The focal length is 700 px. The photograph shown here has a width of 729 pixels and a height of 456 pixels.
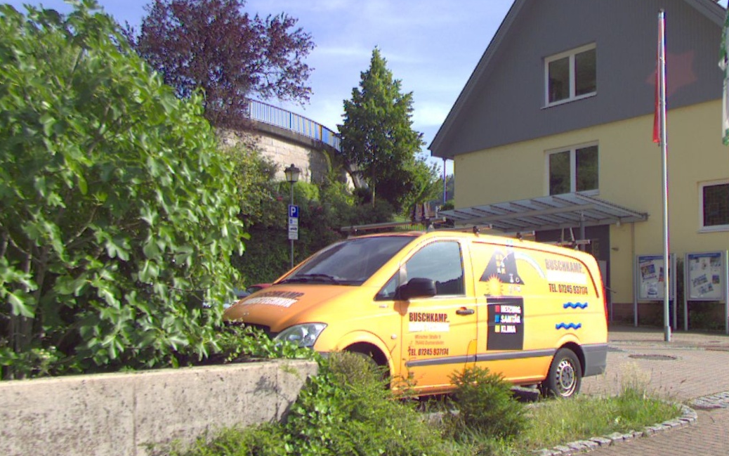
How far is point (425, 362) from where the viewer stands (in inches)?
261

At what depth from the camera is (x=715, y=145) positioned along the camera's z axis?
2111 centimetres

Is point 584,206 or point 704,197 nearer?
point 584,206

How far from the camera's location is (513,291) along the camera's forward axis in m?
7.58

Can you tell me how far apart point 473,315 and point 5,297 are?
4.51 meters

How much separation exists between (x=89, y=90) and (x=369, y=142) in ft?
116

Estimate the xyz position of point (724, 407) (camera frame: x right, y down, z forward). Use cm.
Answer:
(419, 202, 810)

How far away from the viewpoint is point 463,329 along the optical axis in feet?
23.0

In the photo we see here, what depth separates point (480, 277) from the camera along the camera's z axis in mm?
7307

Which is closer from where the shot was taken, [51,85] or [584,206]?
[51,85]

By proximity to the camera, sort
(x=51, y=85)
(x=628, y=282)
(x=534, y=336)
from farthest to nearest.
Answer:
(x=628, y=282)
(x=534, y=336)
(x=51, y=85)

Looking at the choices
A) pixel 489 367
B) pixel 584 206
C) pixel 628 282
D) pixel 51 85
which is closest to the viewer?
pixel 51 85

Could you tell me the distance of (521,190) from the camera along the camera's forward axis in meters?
26.3

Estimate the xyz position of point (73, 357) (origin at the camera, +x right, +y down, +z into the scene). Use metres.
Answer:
(-1.89, 0.82, 4.45)

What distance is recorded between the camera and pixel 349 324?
611 cm

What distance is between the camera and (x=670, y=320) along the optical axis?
2082 centimetres

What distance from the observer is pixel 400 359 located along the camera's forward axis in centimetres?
645

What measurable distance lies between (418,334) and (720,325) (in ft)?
54.4

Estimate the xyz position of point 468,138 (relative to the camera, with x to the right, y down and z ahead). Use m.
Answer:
(4.15, -3.38, 28.20)

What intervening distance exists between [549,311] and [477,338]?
4.09 feet

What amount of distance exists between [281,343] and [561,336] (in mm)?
3956

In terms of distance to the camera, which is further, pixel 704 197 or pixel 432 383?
pixel 704 197

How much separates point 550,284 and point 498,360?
121 centimetres
